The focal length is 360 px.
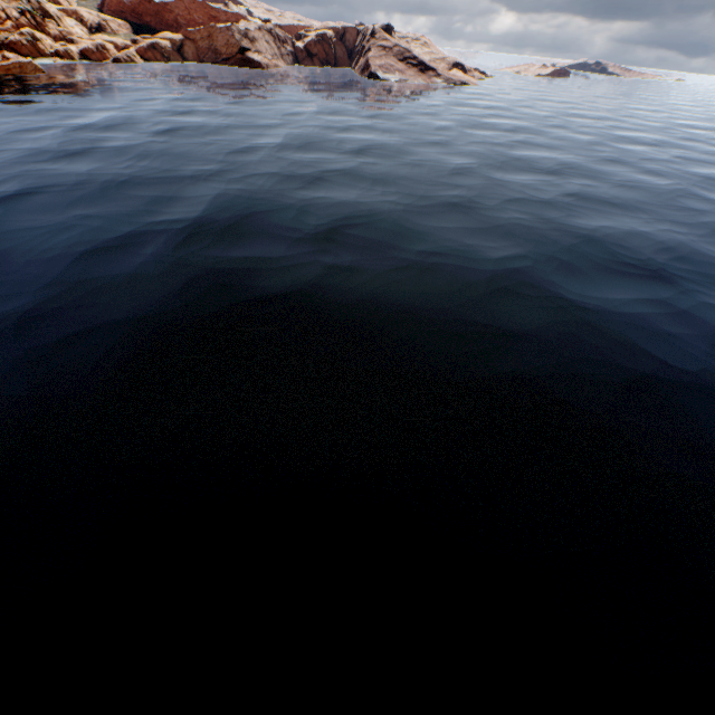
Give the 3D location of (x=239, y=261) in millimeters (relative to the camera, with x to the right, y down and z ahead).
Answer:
(-6001, -4864, 18203)

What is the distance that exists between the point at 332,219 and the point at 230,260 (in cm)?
777

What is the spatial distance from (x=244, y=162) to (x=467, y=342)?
26.8m

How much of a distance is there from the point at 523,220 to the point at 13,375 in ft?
93.0

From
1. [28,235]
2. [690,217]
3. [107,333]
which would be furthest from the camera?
[690,217]

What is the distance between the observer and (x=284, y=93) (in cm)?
6191

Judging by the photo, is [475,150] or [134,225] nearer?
[134,225]

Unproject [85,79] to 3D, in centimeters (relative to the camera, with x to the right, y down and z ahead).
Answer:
(-4394, -4485, 5775)

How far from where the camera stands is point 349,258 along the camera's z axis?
63.3 feet

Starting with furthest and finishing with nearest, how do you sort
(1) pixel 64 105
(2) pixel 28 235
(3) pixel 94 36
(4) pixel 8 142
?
(3) pixel 94 36 → (1) pixel 64 105 → (4) pixel 8 142 → (2) pixel 28 235

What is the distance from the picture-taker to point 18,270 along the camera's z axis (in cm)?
1625

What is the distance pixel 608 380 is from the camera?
44.3ft

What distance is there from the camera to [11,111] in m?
38.6

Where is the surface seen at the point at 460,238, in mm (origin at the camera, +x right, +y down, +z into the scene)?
(6409, -7379, 22172)

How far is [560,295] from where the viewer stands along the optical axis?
17.9 meters

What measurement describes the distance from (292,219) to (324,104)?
149ft

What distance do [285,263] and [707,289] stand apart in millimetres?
22812

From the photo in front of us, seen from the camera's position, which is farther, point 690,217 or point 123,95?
point 123,95

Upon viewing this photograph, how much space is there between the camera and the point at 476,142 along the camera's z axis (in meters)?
42.9

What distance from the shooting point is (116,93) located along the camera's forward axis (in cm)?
5094

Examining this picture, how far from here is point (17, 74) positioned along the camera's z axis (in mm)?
57062

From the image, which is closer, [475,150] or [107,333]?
[107,333]

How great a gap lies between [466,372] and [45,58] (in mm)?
105047
